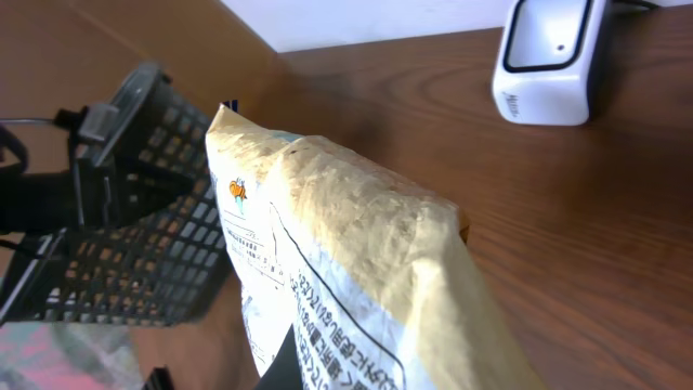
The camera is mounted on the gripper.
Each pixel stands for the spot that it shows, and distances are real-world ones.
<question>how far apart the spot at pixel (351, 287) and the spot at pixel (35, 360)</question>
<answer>about 1199 mm</answer>
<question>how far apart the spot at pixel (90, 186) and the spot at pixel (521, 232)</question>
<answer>about 420 mm</answer>
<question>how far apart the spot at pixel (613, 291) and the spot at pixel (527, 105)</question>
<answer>about 190 mm</answer>
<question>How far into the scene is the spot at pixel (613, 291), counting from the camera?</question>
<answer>about 279 mm</answer>
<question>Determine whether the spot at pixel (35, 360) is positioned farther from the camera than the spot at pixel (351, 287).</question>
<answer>yes</answer>
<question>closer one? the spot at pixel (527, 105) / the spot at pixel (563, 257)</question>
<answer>the spot at pixel (563, 257)</answer>
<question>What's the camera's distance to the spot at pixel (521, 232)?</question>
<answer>about 346 mm</answer>
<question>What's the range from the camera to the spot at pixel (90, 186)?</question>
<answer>about 332 mm</answer>
